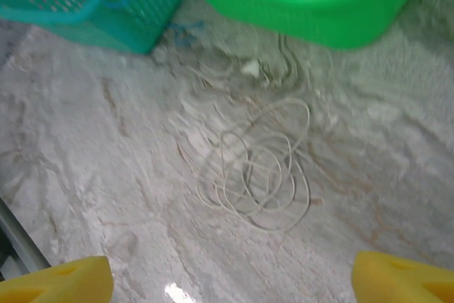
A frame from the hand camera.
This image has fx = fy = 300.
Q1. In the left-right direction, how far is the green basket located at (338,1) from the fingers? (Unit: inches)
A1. 2.5 inches to the right

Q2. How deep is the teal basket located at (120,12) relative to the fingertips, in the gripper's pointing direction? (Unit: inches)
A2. 11.0 inches

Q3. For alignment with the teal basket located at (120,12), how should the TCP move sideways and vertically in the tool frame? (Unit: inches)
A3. 4.5 inches to the left, 3.0 inches up

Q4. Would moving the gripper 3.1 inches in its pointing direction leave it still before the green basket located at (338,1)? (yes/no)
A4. yes

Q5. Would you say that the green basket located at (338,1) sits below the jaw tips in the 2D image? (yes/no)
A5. no

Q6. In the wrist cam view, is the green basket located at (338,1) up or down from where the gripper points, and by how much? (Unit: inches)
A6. 3.2 inches up

